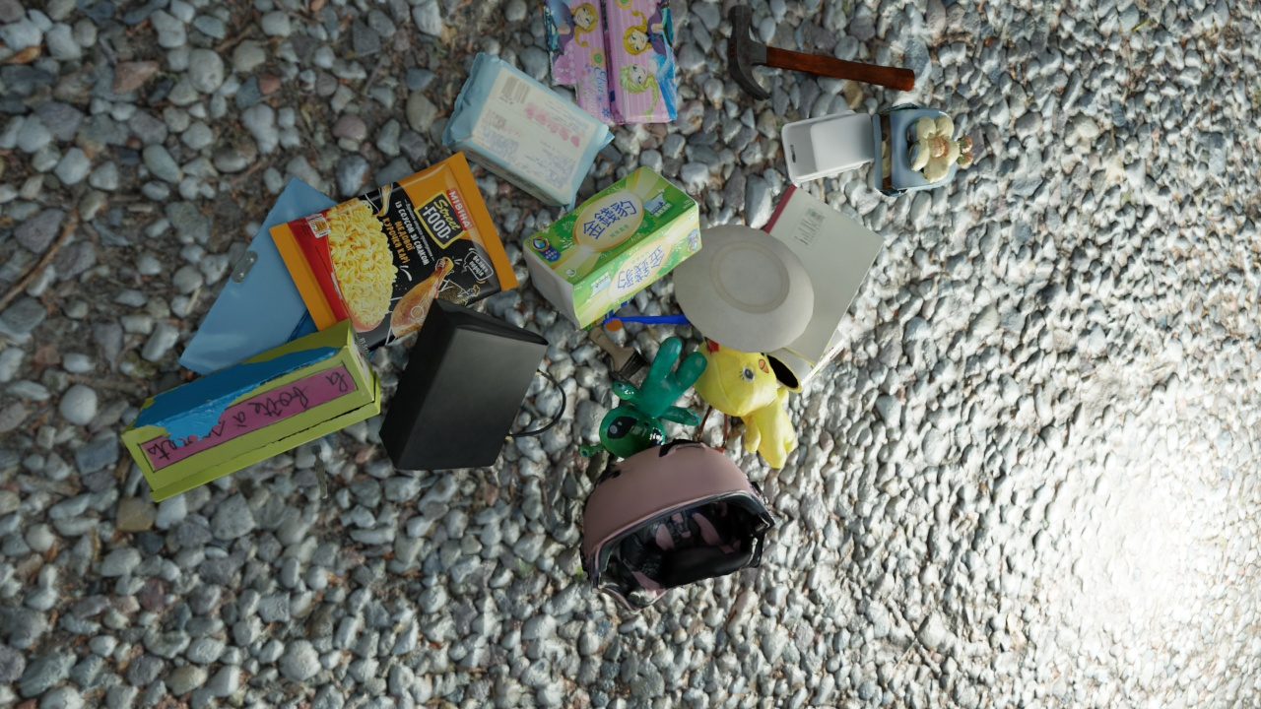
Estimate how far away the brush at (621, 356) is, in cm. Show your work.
Opposite edges: (588, 334), (647, 375)
Real size parallel to the image plane ~ 8.9 cm
Size in the image = sqrt((647 - 588)**2 + (375 - 334)**2) = 72 px
Focal length ~ 900 px
Depth = focal length * real size / size in the image = 900 * 8.9 / 72 = 111.2 cm
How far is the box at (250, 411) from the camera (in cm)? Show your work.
Opposite edges: (134, 462), (371, 366)
Real size parallel to the image plane ~ 25.0 cm
Size in the image = sqrt((371 - 134)**2 + (462 - 366)**2) = 256 px
Depth = focal length * real size / size in the image = 900 * 25.0 / 256 = 87.9 cm
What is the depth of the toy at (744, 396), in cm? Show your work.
Opposite edges: (704, 343), (795, 448)
Real size parallel to the image plane ~ 18.0 cm
Size in the image = sqrt((795 - 704)**2 + (448 - 343)**2) = 139 px
Depth = focal length * real size / size in the image = 900 * 18.0 / 139 = 116.5 cm
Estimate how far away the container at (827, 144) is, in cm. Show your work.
Opposite edges: (784, 154), (873, 137)
Real size parallel to the image plane ~ 12.3 cm
Size in the image = sqrt((873 - 784)**2 + (154 - 137)**2) = 91 px
Depth = focal length * real size / size in the image = 900 * 12.3 / 91 = 121.6 cm
